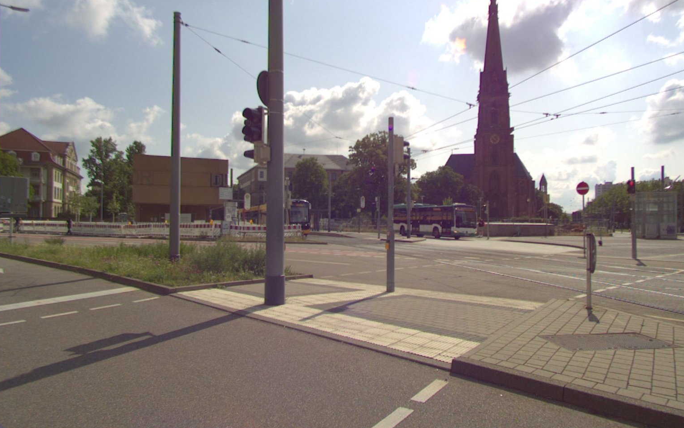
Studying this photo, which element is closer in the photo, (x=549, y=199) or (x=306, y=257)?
(x=306, y=257)

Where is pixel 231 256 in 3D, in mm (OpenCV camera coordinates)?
(-2865, 1062, 11689)

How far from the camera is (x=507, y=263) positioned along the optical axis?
15.9 metres

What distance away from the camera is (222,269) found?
10.7 metres

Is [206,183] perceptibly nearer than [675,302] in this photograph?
No

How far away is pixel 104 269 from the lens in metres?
11.3

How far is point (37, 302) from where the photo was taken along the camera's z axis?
26.0ft

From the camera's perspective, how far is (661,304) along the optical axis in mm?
7785

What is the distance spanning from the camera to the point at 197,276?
9.82 m

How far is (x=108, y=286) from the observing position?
9.71 meters

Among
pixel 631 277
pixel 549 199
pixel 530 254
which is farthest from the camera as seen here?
pixel 549 199

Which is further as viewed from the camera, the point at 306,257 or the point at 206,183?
the point at 206,183

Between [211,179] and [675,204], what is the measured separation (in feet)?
146

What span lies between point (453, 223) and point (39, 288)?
32649 mm

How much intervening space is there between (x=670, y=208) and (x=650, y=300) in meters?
40.7

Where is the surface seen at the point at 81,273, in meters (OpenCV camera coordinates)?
(-6.71, 1.50, 11.65)

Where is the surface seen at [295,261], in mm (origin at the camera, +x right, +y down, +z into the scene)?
(-1743, 1723, 16846)

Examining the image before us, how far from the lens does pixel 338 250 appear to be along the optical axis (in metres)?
23.3

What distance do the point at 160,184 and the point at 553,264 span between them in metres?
39.2

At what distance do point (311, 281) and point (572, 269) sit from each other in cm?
838

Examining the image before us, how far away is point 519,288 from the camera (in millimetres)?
9711

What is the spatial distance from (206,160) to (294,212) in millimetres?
12447

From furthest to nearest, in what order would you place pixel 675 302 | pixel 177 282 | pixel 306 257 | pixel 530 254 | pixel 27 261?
1. pixel 530 254
2. pixel 306 257
3. pixel 27 261
4. pixel 177 282
5. pixel 675 302
